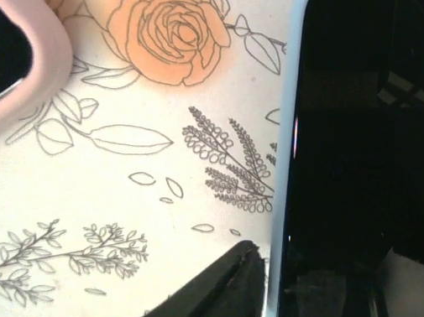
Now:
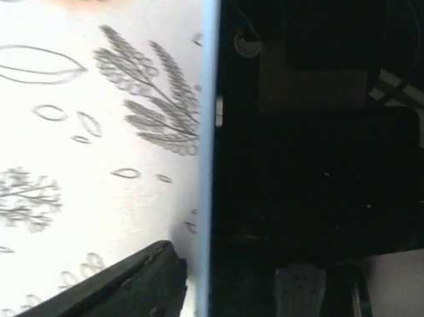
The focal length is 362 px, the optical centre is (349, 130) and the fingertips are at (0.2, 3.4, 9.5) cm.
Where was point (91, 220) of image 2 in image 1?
[171, 268]
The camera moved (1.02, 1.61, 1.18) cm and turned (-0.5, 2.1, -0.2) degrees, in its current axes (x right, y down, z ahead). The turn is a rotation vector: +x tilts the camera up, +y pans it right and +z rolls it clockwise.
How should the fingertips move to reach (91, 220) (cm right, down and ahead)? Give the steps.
In image 1: (171, 268)
Lens distortion: small
Corrected for the turn = (171, 268) rotated by (0.5, -2.1, 0.2) degrees = (154, 266)
Disparity in x = 154 - 91 = 63 px
Pixels from centre = 154 - 349 = -195 px
Depth = (focal length * move right - pixels from centre * move ahead) / disparity = (362 * 1.02 - (-195) * 1.18) / 63 = (369.24 - (-230.1)) / 63 = 599.34 / 63 = 9.5 cm
Right of the camera = (x - centre x) * depth / focal length = (91 - 349) * 9.5 / 362 = -6.8 cm
Down from the camera = (y - centre y) * depth / focal length = (220 - 130) * 9.5 / 362 = 2.4 cm
From the fingertips = (right, down, depth) - fingertips = (-6.8, 2.4, 9.5) - (0.2, 3.4, 9.5) = (-7.0, -1.0, 0.0) cm
Is that point where the fingertips would close? no
